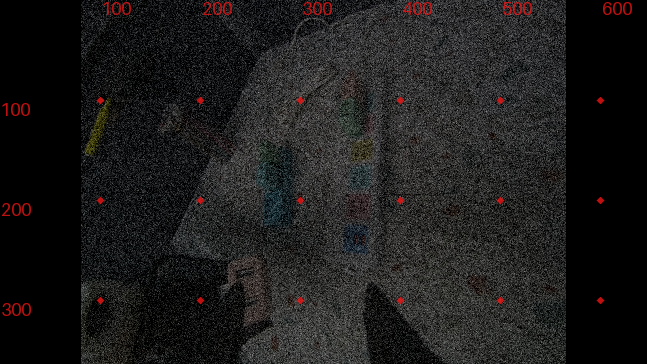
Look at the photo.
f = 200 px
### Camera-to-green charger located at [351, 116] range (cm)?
about 29.2 cm

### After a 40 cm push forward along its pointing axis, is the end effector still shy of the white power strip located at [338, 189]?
nope

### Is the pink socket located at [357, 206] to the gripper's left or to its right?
right

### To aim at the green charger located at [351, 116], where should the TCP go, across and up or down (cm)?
7.1 cm to the right, 2.9 cm up

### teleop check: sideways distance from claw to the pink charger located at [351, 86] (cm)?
7.7 cm to the right

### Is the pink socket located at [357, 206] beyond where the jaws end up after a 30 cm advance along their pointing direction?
nope

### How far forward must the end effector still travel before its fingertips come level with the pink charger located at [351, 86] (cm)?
about 27.5 cm

